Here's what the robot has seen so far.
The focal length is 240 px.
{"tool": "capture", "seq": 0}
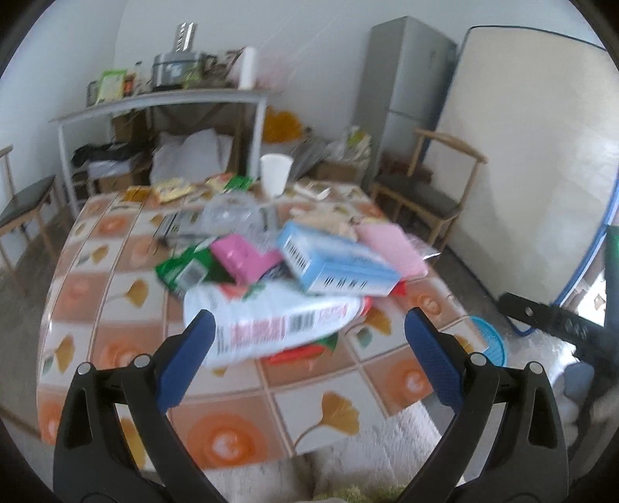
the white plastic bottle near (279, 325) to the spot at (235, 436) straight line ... 113 millimetres.
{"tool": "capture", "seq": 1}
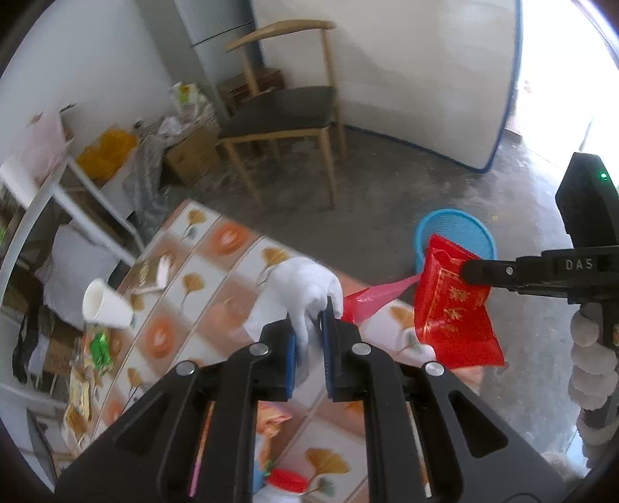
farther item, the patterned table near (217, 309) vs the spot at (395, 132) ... The spot at (395, 132).
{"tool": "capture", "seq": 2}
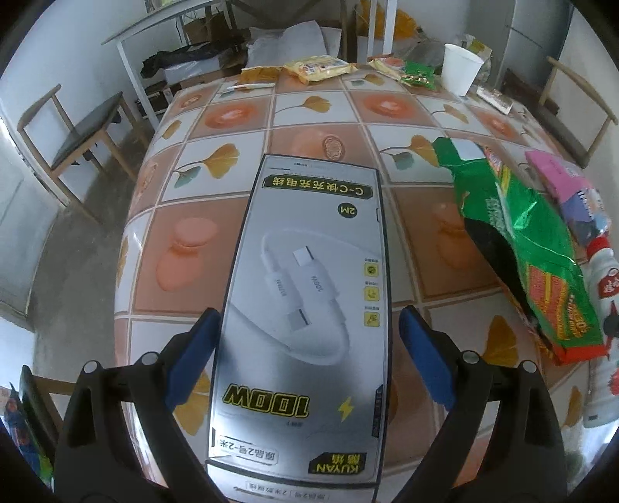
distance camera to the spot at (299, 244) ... 122 millimetres.
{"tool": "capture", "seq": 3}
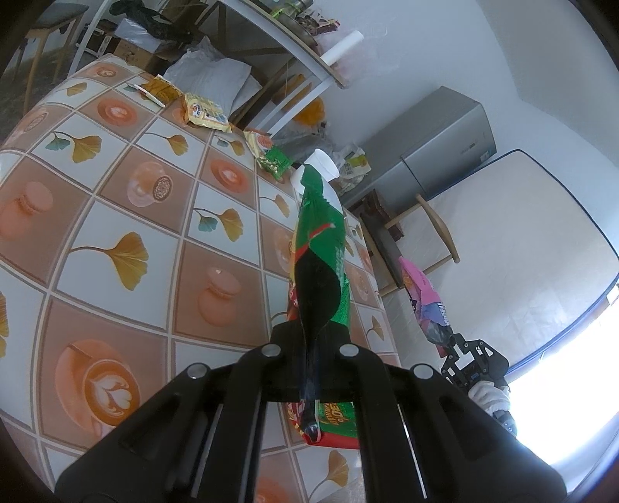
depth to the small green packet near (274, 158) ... 401 millimetres.
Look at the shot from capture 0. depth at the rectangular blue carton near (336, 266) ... 198 millimetres.
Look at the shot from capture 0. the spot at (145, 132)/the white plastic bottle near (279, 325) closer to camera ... The white plastic bottle near (279, 325).
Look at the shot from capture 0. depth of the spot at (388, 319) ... 291 millimetres.
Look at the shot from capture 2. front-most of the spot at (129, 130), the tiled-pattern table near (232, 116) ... The tiled-pattern table near (232, 116).
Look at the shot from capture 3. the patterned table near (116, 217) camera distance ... 152 millimetres.
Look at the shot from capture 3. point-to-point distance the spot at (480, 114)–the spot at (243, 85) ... 1806 millimetres.
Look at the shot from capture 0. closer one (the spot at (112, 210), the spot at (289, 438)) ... The spot at (289, 438).
